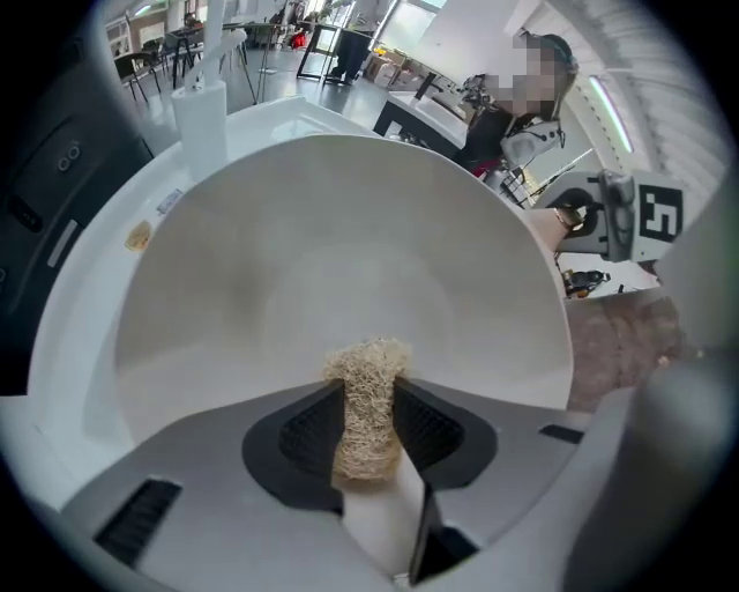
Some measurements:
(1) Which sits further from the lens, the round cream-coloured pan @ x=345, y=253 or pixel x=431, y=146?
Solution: pixel x=431, y=146
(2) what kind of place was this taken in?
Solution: an indoor workspace or lab
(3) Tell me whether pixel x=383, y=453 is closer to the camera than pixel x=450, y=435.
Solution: no
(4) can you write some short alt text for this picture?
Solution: a gripper holds a tan fibrous scrubber over a large round off-white bowl, with a person in the background.
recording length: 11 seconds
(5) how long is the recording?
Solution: 11 seconds
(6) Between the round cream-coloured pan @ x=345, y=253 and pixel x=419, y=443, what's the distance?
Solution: 17.6 centimetres
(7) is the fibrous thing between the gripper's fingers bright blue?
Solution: no, it's a pale tan colour.
